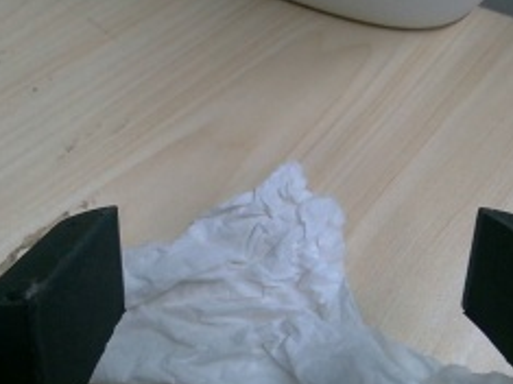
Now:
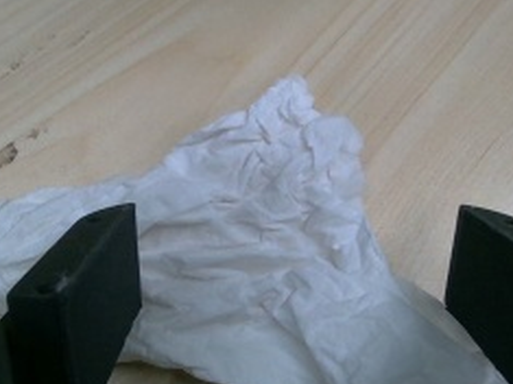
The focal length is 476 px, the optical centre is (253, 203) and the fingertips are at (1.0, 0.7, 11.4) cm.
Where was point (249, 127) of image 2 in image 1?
[256, 204]
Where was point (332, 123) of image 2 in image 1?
[321, 202]
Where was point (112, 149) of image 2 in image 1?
[146, 219]
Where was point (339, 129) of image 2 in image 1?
[326, 208]
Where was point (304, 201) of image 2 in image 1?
[297, 265]
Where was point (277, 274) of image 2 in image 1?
[275, 322]
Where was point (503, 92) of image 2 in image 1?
[462, 175]
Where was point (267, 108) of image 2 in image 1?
[270, 189]
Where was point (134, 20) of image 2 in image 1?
[164, 112]
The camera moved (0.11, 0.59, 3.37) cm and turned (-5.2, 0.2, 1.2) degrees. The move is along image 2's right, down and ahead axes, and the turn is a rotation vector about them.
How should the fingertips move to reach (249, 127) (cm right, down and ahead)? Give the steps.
Match in image 1: (256, 204)
Lens distortion: small
Without the rotation = (256, 204) rotated by (5.2, -0.2, -1.2) degrees = (254, 161)
Shift in y = 161 - 127 = 34 px
Pixels from centre = 161 - 203 = -42 px
Depth = (focal length * move down - pixels from centre * move ahead) / shift = (476 * 0.59 - (-42) * 3.37) / 34 = (280.84 - (-141.54)) / 34 = 422.38 / 34 = 12.4 cm
Right of the camera = (x - centre x) * depth / focal length = (249 - 253) * 12.4 / 476 = -0.1 cm
Down from the camera = (y - centre y) * depth / focal length = (127 - 203) * 12.4 / 476 = -2.0 cm
From the fingertips = (right, down, depth) - fingertips = (-0.1, -2.0, 12.4) - (1.0, 0.7, 11.4) = (-1.1, -2.7, 1.0) cm
Would the fingertips close on that exact spot? no
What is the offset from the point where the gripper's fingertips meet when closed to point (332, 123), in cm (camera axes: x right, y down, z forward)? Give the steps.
Match in image 1: (321, 202)
Lens distortion: small
Without the rotation = (321, 202) rotated by (5.2, -0.2, -1.2) degrees = (319, 157)
Shift in y = 157 - 123 = 34 px
Pixels from centre = 157 - 203 = -46 px
Depth = (focal length * move down - pixels from centre * move ahead) / shift = (476 * 0.59 - (-46) * 3.37) / 34 = (280.84 - (-155.02)) / 34 = 435.86 / 34 = 12.8 cm
Right of the camera = (x - centre x) * depth / focal length = (332 - 253) * 12.8 / 476 = 2.1 cm
Down from the camera = (y - centre y) * depth / focal length = (123 - 203) * 12.8 / 476 = -2.2 cm
From the fingertips = (right, down, depth) - fingertips = (2.1, -2.2, 12.8) - (1.0, 0.7, 11.4) = (1.1, -2.9, 1.4) cm
Would the fingertips close on that exact spot? no
